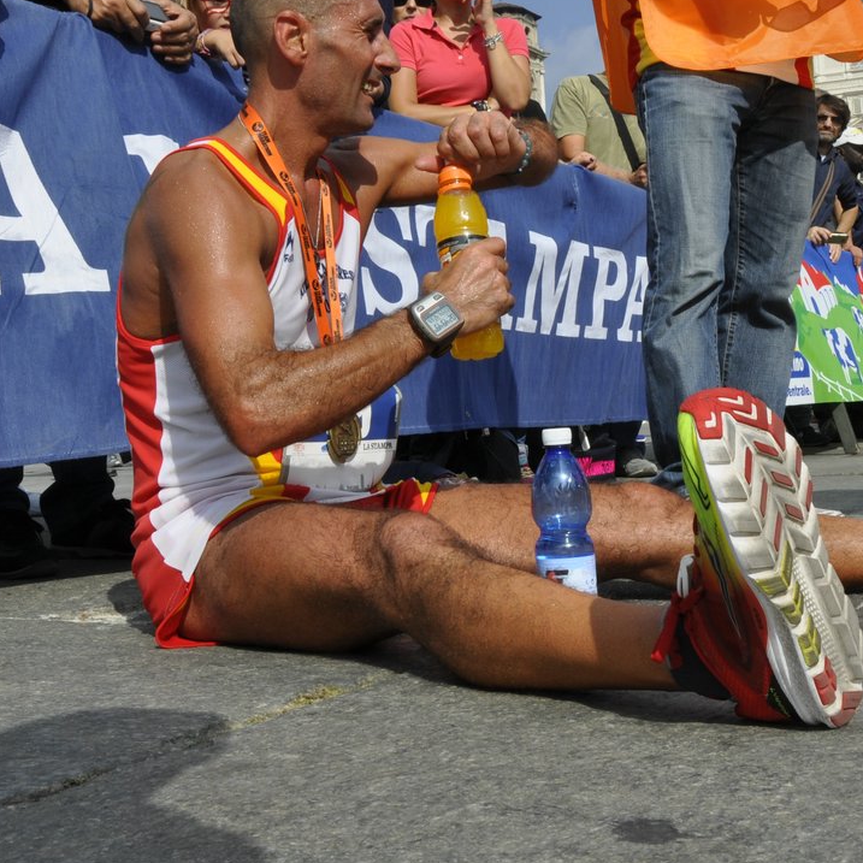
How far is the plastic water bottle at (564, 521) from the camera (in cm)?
304.9
